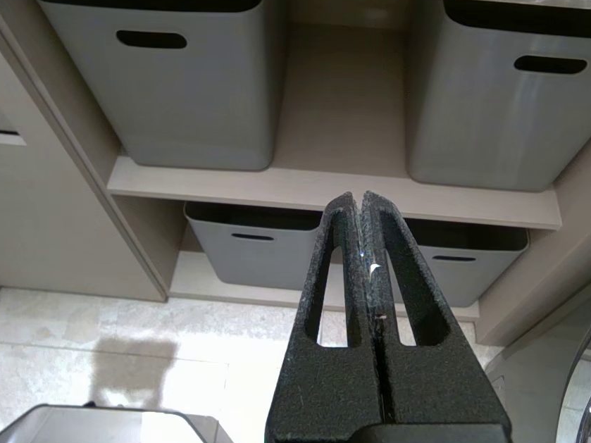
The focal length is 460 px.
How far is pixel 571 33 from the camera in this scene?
47.1cm

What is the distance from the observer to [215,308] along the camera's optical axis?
110.9 cm

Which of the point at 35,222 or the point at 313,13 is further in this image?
the point at 313,13

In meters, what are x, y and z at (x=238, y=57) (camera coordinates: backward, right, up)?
(-0.542, -0.066, 0.191)

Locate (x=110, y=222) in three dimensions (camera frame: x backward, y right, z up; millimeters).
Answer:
(-801, -314, -3)

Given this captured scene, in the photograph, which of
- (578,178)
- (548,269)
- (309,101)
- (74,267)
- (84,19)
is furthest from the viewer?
(74,267)

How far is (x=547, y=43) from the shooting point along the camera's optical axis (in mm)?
477

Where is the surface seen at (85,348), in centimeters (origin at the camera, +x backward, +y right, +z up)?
(-106.2, -47.2, -28.6)

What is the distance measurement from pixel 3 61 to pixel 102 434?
1.802ft

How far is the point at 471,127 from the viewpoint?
60.3cm

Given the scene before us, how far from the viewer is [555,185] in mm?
722

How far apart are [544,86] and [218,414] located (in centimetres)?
85.9

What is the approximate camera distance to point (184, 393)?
1006mm

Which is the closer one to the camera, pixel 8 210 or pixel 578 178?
pixel 578 178

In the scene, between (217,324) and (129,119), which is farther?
(217,324)

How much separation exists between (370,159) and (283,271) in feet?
1.114

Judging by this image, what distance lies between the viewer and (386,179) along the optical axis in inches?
29.38

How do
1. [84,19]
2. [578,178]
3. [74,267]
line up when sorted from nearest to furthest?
[84,19] < [578,178] < [74,267]

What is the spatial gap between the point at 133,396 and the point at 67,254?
1.099 ft

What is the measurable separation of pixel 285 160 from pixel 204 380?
54.6 centimetres

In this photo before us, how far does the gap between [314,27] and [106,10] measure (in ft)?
1.765

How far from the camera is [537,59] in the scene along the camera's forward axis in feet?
1.672

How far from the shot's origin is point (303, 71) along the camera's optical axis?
88.1 cm
